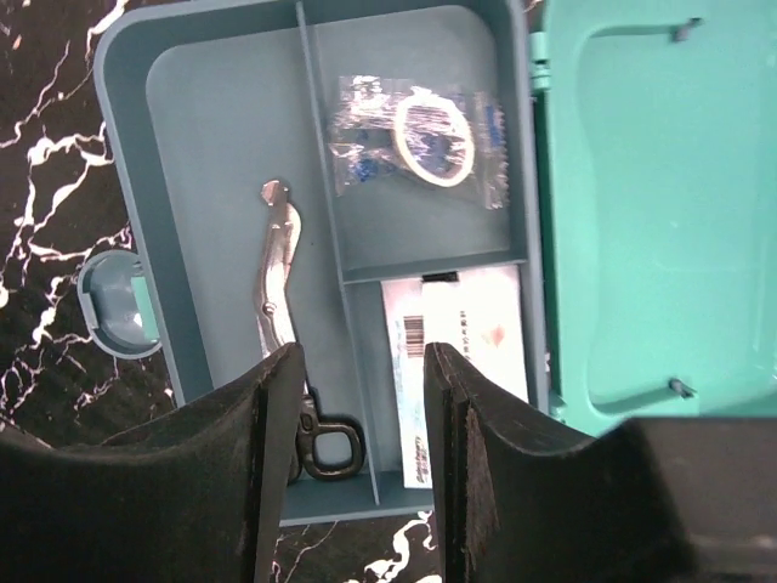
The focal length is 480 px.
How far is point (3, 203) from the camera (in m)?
0.31
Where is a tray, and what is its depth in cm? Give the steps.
Position in the image: (216, 91)
Edge pixels: (143, 268), (538, 242)
Size in pixels = √((538 − 143)² + (268 − 242)²) = 396 px
True size ≈ 15.3 cm
Depth = focal length × true size / size in pixels = 480 × 15.3 / 396 = 18.5 cm
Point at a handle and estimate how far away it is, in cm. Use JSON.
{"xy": [311, 428], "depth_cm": 22.6}
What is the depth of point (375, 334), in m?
0.21
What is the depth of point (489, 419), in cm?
8.2
